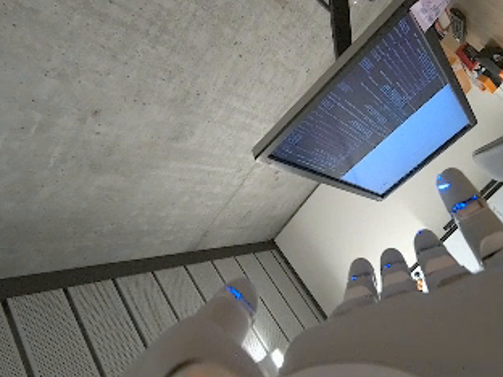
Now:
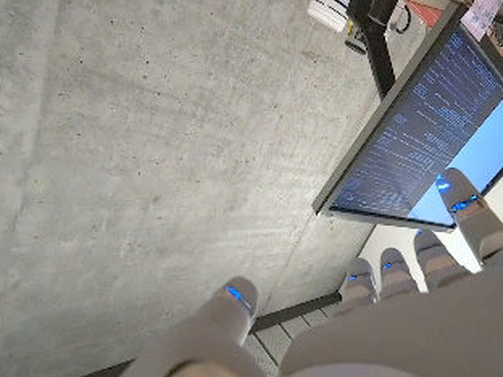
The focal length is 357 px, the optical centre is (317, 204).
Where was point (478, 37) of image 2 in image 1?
[424, 28]
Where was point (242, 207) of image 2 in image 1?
[188, 139]
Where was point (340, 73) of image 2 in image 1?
[307, 26]
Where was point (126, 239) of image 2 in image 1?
[58, 148]
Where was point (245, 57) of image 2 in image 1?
out of view
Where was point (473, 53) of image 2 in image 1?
[418, 42]
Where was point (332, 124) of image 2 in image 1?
[291, 76]
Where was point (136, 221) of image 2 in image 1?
[71, 131]
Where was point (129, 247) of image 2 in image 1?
[61, 157]
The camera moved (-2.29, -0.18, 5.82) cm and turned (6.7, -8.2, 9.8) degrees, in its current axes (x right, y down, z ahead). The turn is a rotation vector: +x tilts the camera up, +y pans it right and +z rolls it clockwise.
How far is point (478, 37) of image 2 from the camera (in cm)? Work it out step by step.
Same point in image 1: (424, 28)
Lens distortion: small, but non-square pixels can throw off triangulation
Depth by eye ≈ 55.6 cm
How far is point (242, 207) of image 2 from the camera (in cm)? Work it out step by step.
Same point in image 1: (188, 139)
Lens distortion: small, but non-square pixels can throw off triangulation
Depth by eye ≈ 142.9 cm
